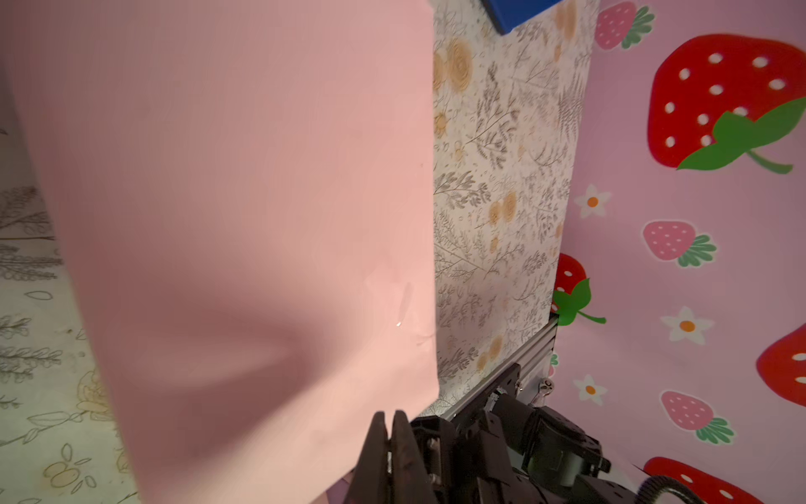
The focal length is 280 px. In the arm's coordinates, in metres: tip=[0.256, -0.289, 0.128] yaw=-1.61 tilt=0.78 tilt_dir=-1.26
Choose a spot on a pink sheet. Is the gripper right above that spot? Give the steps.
Pink sheet: at (228, 130)
Where the gripper would land: (258, 318)
Offset right in the picture ≈ -0.030 m
Offset up in the picture ≈ 0.087 m
Picture right, in the arm's axes = (cos(yaw), sin(yaw)) = (cos(-1.61), sin(-1.61)) = (-0.039, -0.999)
Picture up, in the arm's axes = (-sin(yaw), cos(yaw)) = (0.999, -0.039)
Move = offset right × picture right + offset up × picture up = -0.030 × (-0.039, -0.999) + 0.087 × (0.999, -0.039) = (0.088, 0.027) m
New position = tip + move = (0.256, -0.289) + (0.088, 0.027) = (0.344, -0.262) m
Length of the move = √(0.088² + 0.027²) = 0.092 m
Lined up (within 0.02 m)? 0.092 ≥ 0.02, so no
